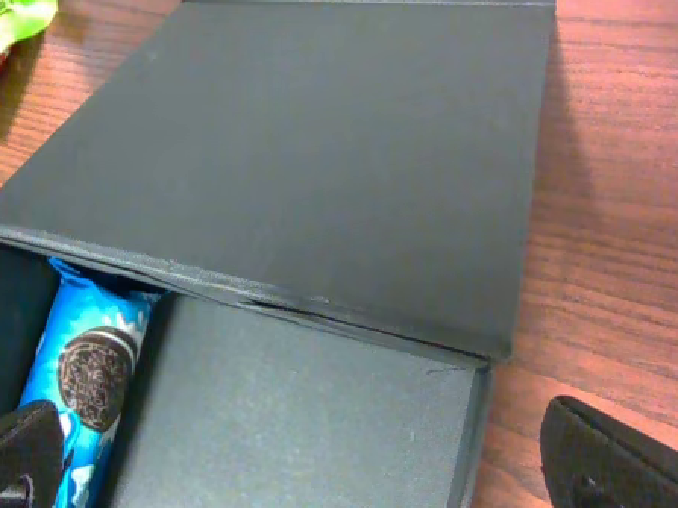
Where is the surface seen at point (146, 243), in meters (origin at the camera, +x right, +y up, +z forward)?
(-0.069, 0.004, 0.170)

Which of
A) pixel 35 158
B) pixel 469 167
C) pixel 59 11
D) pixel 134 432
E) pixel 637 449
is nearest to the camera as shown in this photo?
pixel 637 449

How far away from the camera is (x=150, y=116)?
0.709ft

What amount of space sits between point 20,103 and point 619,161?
336mm

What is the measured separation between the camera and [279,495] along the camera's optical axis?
0.694 feet

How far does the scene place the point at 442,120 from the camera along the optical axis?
0.654 ft

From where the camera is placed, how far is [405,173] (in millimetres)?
184

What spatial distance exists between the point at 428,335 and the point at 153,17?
0.26 meters

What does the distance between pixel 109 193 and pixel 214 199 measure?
0.04m

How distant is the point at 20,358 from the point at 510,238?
8.10 inches

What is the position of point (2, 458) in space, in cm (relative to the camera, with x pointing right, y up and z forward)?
(-5.5, -3.3, 7.5)

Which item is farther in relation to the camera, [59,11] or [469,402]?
[59,11]

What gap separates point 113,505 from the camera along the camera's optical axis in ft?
0.74

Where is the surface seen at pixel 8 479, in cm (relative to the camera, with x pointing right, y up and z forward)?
(-5.5, -3.8, 7.7)

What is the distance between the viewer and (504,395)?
0.671 ft

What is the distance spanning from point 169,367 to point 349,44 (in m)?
0.18

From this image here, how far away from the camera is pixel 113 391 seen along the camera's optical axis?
211 millimetres

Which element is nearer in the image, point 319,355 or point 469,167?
point 469,167

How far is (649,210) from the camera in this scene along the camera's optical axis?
8.23 inches

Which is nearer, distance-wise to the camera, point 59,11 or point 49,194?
point 49,194

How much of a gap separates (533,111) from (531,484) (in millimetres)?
144

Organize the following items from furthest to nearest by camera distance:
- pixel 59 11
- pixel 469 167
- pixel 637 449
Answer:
1. pixel 59 11
2. pixel 469 167
3. pixel 637 449

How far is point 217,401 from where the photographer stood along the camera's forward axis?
0.23 m
